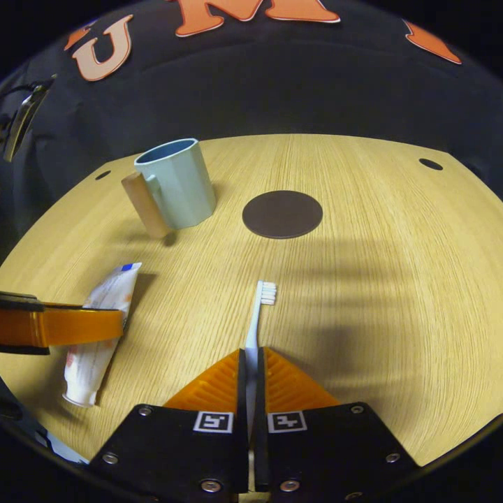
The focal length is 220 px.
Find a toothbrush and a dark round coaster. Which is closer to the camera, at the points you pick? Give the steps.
Toothbrush: at (265, 290), depth ≈ 17.1 cm
Dark round coaster: at (284, 214), depth ≈ 23.2 cm
Comparison: 17.1 < 23.2
Closer to the camera: toothbrush
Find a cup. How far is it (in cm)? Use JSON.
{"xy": [170, 189], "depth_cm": 19.9}
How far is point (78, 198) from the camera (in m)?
0.41
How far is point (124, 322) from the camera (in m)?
0.16
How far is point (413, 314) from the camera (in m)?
0.13
